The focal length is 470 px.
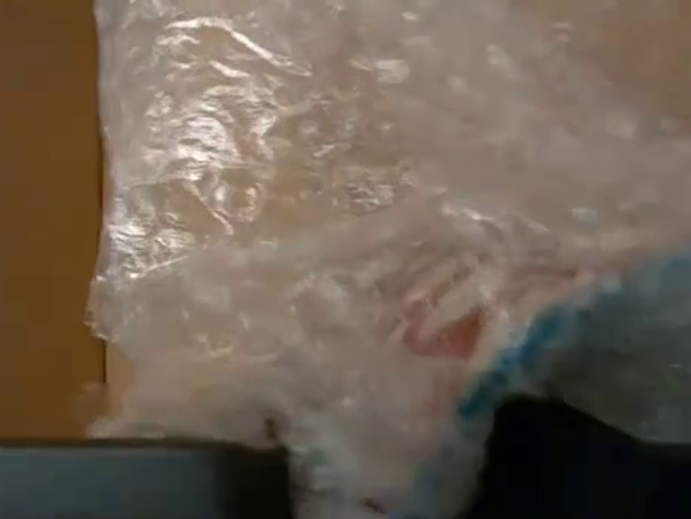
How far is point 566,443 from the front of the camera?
0.058 metres

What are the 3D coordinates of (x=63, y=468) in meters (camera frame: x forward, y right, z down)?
(0.033, -0.021, 0.015)

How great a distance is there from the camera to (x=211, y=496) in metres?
0.035

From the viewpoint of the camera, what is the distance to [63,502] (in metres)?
0.034

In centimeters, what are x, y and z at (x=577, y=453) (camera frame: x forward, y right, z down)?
(5.5, 2.7, 2.3)

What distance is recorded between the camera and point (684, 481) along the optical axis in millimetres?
37

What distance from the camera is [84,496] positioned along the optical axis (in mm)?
34

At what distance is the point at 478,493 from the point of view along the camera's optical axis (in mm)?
75

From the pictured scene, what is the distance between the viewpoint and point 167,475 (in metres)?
0.034

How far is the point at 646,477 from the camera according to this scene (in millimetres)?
41

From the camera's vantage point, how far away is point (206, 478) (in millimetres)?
35

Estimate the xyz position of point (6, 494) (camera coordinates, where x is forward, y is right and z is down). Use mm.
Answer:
(34, -25, 17)
